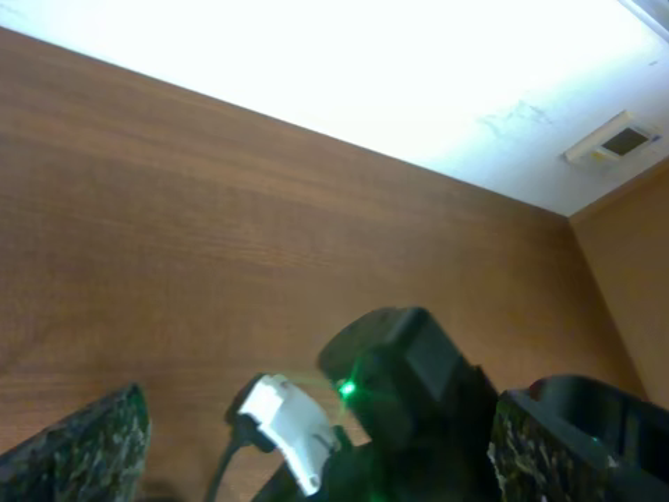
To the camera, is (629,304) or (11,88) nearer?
(11,88)

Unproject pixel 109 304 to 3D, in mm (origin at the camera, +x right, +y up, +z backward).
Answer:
(-212, -51, -422)

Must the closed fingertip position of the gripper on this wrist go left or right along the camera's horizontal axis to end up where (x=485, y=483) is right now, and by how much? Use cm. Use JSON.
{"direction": "right", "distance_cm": 7.8}

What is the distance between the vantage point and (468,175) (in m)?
0.888

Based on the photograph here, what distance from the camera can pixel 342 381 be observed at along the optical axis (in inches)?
9.66

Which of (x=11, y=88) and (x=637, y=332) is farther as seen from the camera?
(x=637, y=332)

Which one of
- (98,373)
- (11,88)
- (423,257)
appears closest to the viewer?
(98,373)

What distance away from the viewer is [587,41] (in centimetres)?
64.1

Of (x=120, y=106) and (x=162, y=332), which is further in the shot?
(x=120, y=106)

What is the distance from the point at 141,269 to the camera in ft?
1.492

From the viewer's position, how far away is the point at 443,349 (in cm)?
24.4

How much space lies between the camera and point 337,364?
24.9 cm

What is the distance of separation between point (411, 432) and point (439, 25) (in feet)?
1.734

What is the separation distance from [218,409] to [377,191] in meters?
0.427

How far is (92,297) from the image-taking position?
41.7 cm

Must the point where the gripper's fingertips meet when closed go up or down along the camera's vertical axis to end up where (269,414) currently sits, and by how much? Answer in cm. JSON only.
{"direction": "down", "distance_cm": 7.2}

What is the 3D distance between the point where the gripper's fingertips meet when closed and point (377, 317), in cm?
18.3

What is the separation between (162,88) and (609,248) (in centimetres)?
95.8

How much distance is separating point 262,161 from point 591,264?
81.3cm

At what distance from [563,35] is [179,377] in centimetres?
65.6

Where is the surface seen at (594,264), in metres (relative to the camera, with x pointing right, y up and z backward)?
(0.590, -0.030, -1.027)

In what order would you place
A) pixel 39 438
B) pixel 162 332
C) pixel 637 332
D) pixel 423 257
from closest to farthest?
pixel 39 438 → pixel 162 332 → pixel 423 257 → pixel 637 332

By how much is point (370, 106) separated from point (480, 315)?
36.9cm

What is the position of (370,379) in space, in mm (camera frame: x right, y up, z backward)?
(19, -69, -241)

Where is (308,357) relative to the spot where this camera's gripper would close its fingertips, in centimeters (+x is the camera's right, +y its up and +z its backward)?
(-2.7, -8.7, -41.6)

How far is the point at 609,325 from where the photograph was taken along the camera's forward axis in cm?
94.3

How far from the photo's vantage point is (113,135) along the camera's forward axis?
514mm
